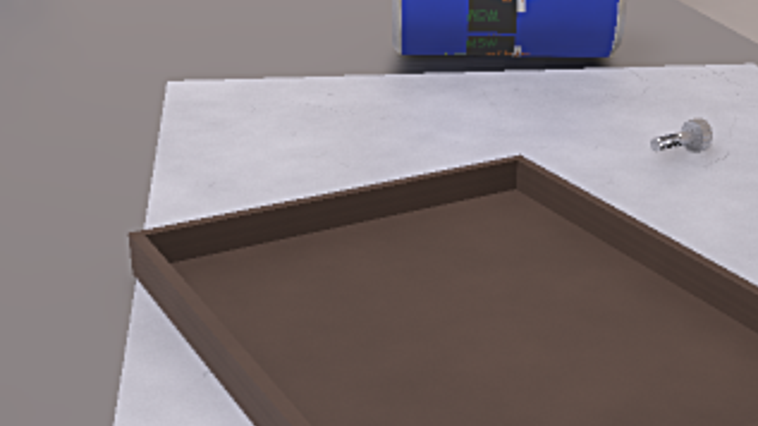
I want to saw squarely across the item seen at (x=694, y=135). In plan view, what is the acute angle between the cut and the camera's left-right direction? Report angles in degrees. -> 60
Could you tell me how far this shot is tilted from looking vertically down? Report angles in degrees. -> 67
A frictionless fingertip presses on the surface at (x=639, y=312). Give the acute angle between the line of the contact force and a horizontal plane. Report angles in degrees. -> 90
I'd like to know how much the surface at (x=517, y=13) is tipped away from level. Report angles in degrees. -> 86
